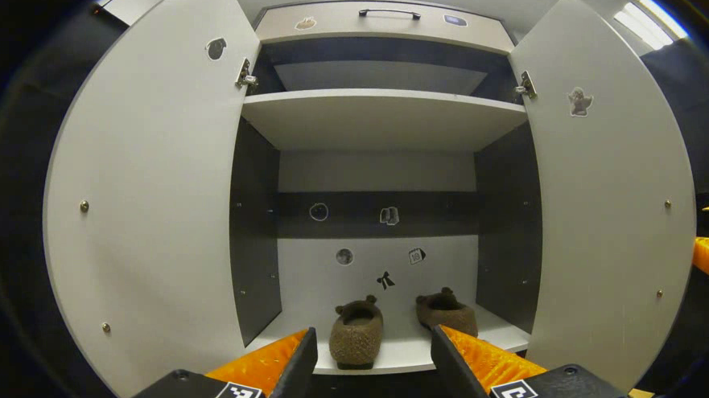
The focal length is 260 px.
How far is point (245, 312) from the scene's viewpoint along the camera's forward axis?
36.0 centimetres

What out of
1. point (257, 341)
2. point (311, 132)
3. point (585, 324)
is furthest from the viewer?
point (311, 132)

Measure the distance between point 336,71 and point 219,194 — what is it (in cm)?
39.3

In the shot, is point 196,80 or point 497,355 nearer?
point 497,355

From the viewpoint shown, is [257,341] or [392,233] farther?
[392,233]

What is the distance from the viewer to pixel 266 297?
1.510 feet

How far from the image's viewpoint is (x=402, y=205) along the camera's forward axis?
58.8 centimetres

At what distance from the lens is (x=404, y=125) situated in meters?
0.450

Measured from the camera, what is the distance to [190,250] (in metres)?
0.240

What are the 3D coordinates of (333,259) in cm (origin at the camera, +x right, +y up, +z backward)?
(-4.9, -15.3, -56.2)

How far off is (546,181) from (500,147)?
17.1cm

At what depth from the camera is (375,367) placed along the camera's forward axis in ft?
1.016

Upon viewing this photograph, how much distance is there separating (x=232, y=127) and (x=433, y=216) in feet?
1.552

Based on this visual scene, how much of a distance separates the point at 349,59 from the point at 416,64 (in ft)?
0.465

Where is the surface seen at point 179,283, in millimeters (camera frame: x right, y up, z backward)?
(-184, -93, -209)

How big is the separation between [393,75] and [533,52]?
0.316 m

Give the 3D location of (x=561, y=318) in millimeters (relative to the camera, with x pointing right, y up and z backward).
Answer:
(289, -189, -237)

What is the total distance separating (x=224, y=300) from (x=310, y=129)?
0.360 m

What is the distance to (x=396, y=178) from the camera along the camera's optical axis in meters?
0.600

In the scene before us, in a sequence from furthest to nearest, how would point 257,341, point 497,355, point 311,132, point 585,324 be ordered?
point 311,132 > point 257,341 > point 585,324 > point 497,355

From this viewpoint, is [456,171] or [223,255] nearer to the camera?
[223,255]

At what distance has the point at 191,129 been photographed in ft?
0.785

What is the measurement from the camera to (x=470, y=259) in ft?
1.868
